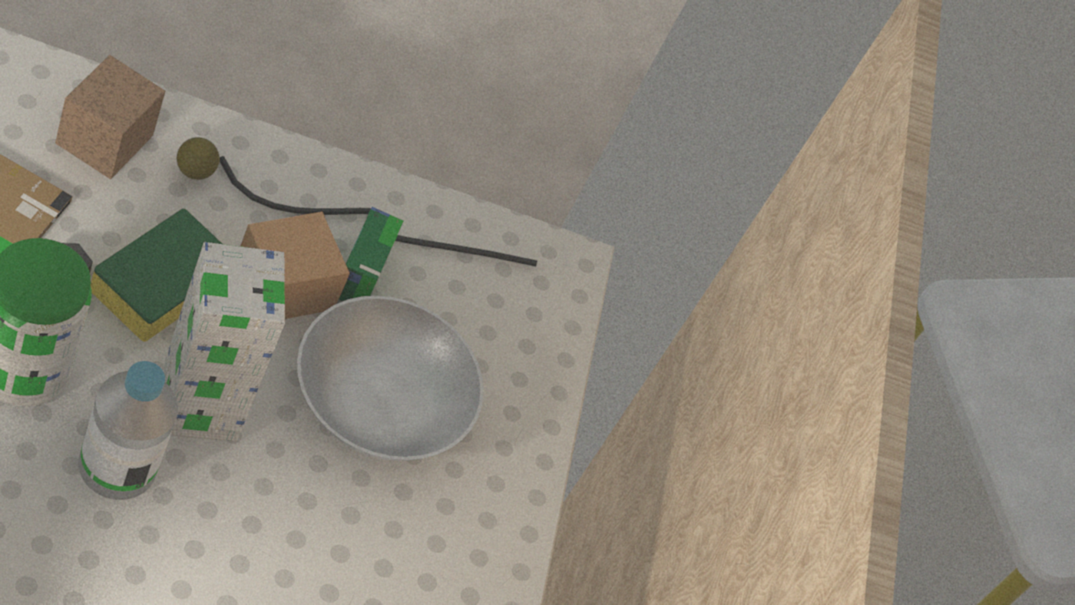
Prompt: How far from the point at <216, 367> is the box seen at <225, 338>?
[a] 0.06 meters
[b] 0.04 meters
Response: [b] 0.04 meters

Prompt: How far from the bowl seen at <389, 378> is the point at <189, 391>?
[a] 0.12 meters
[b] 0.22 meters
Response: [b] 0.22 meters

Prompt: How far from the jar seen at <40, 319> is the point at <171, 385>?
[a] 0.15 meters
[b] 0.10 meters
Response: [a] 0.15 meters

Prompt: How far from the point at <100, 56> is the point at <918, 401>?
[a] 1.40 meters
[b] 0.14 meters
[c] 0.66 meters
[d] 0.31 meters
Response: [a] 1.40 meters

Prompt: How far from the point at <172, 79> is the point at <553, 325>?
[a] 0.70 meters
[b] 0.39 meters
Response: [a] 0.70 meters

